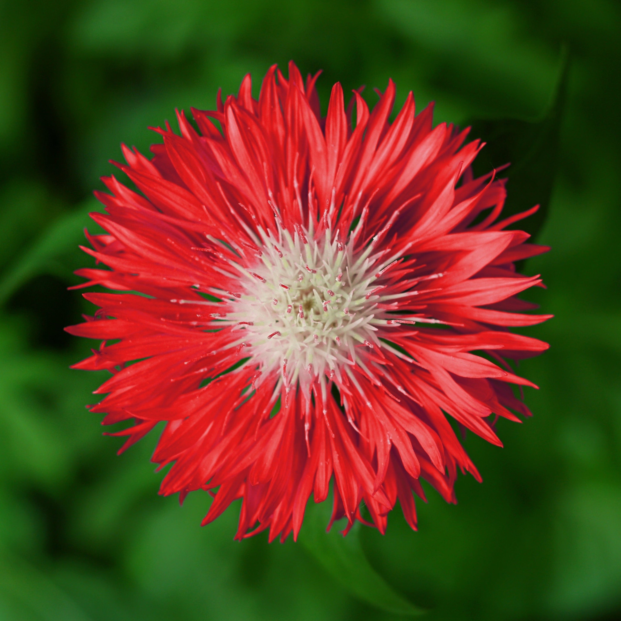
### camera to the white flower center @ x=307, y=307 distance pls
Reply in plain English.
Maybe 102 mm.

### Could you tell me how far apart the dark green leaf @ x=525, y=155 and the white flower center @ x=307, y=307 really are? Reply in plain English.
approx 33 mm

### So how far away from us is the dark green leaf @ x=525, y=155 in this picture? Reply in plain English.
Looks like 106 mm.

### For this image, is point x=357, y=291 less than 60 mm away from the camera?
no

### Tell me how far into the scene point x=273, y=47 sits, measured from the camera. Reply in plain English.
I'd say 137 mm.

